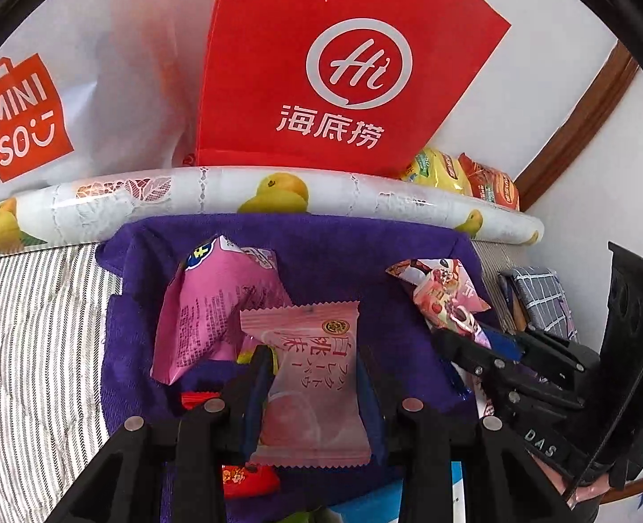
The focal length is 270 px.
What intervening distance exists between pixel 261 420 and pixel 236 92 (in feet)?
0.68

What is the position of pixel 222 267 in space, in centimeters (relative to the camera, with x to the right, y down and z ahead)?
(-5.4, 0.3, 14.3)

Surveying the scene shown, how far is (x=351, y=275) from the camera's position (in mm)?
248

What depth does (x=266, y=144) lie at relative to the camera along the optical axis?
22.2 centimetres

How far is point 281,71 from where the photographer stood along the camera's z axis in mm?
164

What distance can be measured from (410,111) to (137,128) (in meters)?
0.23

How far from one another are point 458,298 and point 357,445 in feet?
0.59

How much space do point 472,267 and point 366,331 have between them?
0.16 meters

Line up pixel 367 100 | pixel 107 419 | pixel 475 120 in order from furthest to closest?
pixel 475 120 > pixel 367 100 > pixel 107 419

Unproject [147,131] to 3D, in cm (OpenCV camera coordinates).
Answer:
(-13.7, -10.7, 16.8)

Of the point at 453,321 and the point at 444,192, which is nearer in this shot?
the point at 453,321

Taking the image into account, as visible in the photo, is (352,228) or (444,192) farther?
(444,192)

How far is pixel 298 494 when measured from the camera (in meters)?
0.12

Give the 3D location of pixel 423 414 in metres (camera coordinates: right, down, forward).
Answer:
(0.031, 0.045, 0.069)

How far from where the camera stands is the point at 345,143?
23.7 cm

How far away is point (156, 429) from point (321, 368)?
0.07 meters

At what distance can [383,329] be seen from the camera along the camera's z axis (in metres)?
0.23

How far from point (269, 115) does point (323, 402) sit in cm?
20.5

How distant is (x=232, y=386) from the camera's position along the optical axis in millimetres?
83

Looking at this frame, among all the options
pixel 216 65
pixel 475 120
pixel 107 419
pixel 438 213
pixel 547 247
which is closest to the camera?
pixel 107 419

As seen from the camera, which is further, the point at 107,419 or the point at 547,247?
the point at 547,247

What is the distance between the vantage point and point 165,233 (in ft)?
0.57

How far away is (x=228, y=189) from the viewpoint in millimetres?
184
